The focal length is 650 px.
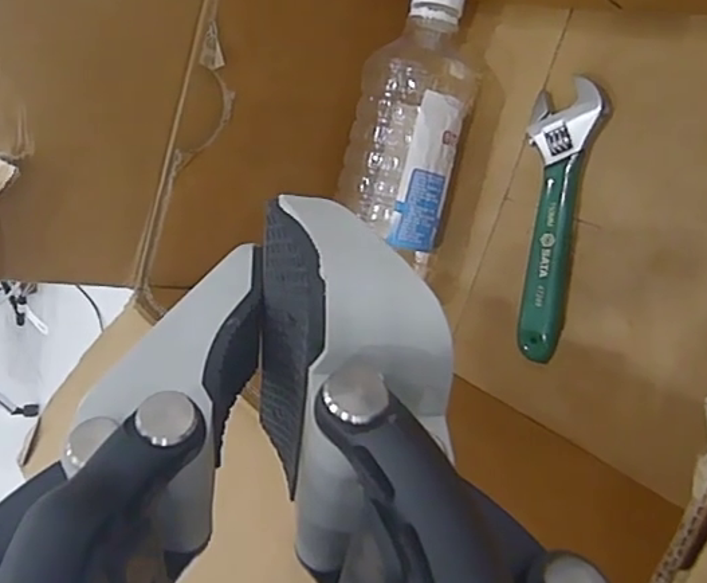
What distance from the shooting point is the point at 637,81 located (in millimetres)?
342

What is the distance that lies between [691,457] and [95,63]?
35.4cm

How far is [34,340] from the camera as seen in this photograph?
7.636ft

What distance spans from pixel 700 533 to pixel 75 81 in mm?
320

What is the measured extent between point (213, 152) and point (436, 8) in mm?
162

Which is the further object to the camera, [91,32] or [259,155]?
[259,155]

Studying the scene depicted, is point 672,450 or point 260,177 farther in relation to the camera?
point 260,177

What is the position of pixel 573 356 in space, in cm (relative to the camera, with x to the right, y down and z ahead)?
(11.6, 3.6, 36.5)

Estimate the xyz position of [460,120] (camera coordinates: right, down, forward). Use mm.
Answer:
(63, -103, 399)

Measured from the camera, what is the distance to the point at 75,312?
2131 millimetres

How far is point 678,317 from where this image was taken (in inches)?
13.02

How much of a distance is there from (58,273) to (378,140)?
207 millimetres

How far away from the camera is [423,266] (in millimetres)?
420

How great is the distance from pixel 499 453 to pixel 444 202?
0.526 ft

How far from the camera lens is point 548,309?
368mm

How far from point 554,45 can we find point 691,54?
0.074 m

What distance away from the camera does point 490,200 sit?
0.402m

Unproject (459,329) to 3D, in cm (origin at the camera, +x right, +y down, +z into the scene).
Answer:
(6.2, 2.5, 41.4)

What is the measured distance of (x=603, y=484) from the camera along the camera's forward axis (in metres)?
0.338

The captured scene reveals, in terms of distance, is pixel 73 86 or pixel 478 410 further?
pixel 478 410

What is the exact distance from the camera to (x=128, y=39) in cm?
32.2
